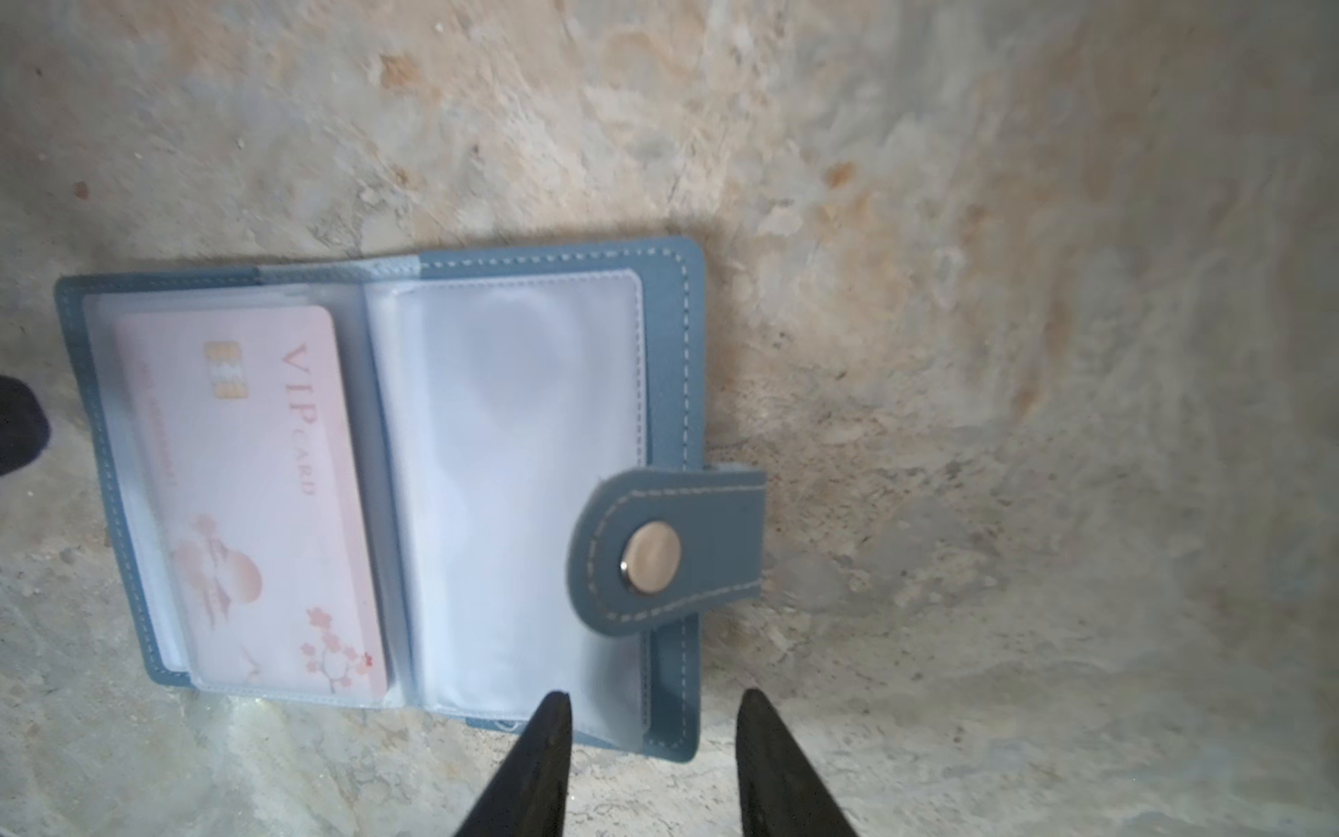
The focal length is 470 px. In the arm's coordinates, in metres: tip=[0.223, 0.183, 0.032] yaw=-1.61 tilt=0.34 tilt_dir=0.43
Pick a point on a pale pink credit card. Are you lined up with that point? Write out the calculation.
Pale pink credit card: pixel (253, 499)
Where the gripper would land: (647, 688)
Error right in the picture ≈ -0.093 m
Error up in the picture ≈ 0.037 m
Picture right, in the arm's axes = (cos(yaw), sin(yaw)) = (cos(-1.61), sin(-1.61)) = (-0.039, -0.999)
Picture up, in the arm's axes = (-sin(yaw), cos(yaw)) = (0.999, -0.039)
Move = error right * picture right + error up * picture up = -0.093 * (-0.039, -0.999) + 0.037 * (0.999, -0.039) = (0.041, 0.091) m
Goal = tip + move = (0.223, 0.183) + (0.041, 0.091) = (0.264, 0.274) m
Distance to move = sqrt(0.041^2 + 0.091^2) = 0.100 m
Lined up (within 0.02 m)? 0.100 >= 0.02, so no
